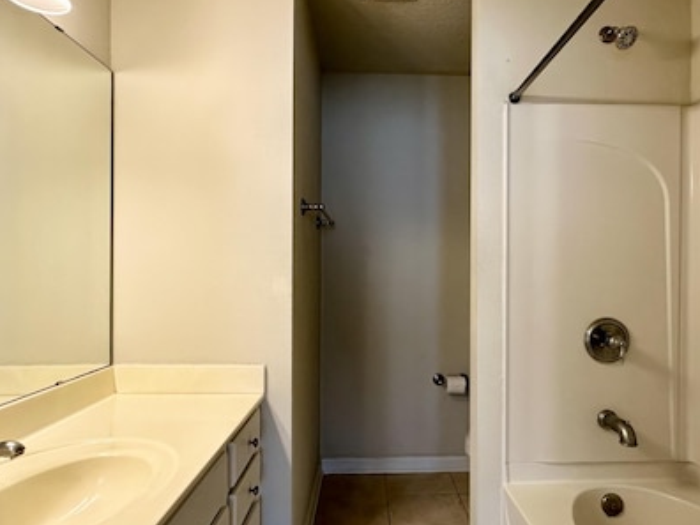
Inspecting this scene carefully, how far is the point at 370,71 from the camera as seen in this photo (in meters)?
2.53

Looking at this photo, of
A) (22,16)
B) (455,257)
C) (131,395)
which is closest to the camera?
(22,16)

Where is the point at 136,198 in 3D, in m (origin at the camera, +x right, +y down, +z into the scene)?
(-0.76, -0.23, 1.57)

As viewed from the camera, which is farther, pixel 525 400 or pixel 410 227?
pixel 410 227

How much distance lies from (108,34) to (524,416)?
209 cm

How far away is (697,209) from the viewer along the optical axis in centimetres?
141

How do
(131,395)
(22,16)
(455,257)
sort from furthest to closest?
(455,257) > (131,395) > (22,16)

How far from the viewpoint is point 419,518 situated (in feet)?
6.48

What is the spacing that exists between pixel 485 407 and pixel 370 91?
1985 millimetres

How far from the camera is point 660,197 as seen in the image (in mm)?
1453

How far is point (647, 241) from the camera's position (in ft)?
4.75

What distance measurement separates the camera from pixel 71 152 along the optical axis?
1.42 m

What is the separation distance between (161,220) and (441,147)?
1.68m

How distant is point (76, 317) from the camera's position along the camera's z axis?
4.69 ft

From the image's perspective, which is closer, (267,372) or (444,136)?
(267,372)

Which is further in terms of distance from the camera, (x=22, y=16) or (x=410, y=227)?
(x=410, y=227)

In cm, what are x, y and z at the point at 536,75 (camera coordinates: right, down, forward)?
(66, -65, 134)

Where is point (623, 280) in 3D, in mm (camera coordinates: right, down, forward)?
(1074, 70, 1450)

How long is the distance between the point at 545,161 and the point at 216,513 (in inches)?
61.7

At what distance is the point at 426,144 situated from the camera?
2.51 meters

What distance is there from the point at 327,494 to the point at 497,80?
225cm

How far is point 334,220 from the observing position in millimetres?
2551

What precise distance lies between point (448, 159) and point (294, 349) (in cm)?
161
